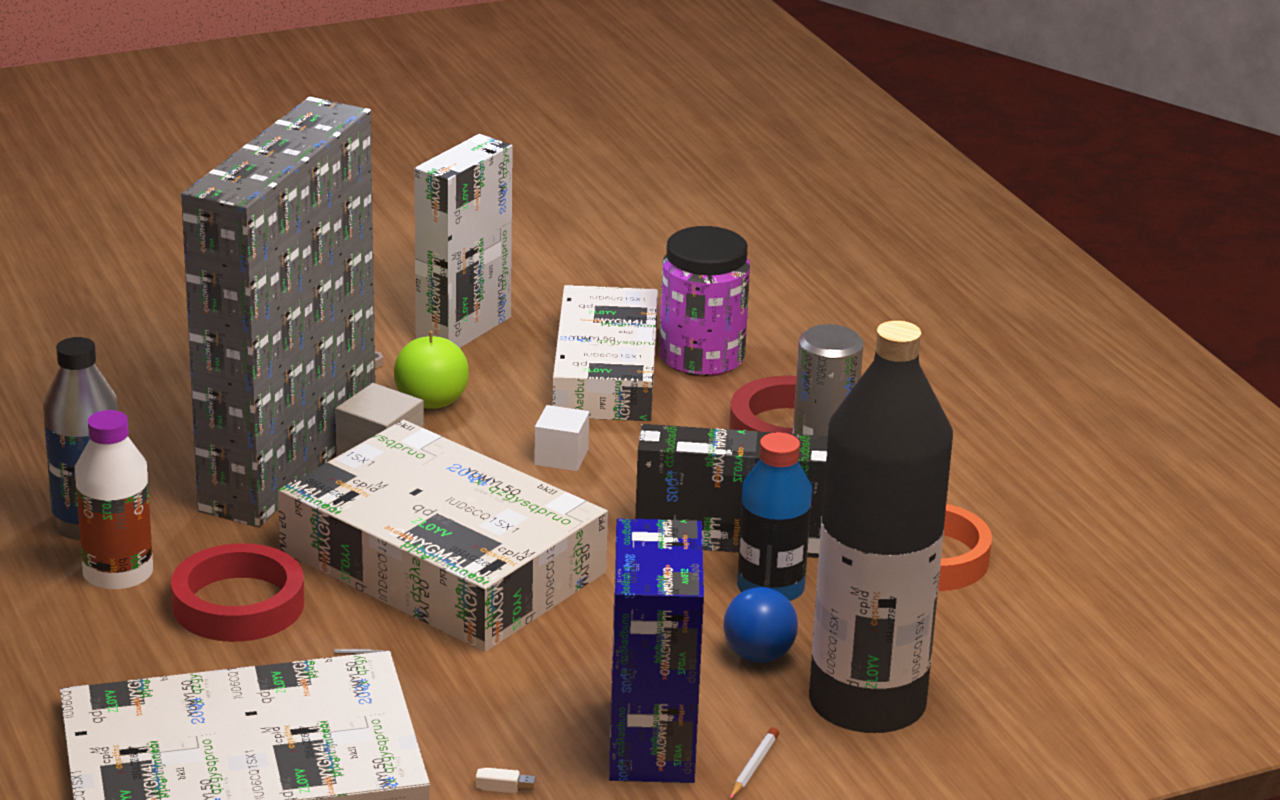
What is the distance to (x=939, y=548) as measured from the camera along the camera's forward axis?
207.2 cm

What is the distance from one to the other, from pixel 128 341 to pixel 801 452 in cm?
67.2

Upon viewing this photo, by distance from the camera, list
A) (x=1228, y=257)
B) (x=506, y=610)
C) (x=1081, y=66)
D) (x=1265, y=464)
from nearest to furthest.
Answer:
(x=506, y=610) < (x=1265, y=464) < (x=1228, y=257) < (x=1081, y=66)

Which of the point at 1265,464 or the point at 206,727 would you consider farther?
the point at 1265,464

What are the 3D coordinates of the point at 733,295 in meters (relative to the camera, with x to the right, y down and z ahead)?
(0.082, -0.092, 2.540)

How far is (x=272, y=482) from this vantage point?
234.1cm

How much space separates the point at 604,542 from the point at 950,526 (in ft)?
0.952

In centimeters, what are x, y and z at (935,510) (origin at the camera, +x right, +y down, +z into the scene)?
(20.9, 7.8, 204.4)

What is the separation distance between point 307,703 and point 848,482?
42.9 centimetres

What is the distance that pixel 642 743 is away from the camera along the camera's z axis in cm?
204.4

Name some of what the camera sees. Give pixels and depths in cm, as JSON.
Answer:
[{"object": "ball", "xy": [760, 624], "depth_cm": 216.0}]

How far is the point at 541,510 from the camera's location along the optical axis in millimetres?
2264

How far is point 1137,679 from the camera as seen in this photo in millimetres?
2191

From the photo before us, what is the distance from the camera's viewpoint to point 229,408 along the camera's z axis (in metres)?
2.292

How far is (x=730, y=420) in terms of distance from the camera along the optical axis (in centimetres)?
249.0

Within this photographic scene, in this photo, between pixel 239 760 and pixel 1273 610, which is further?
pixel 1273 610

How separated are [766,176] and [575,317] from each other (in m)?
0.437

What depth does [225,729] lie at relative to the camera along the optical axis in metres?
2.078
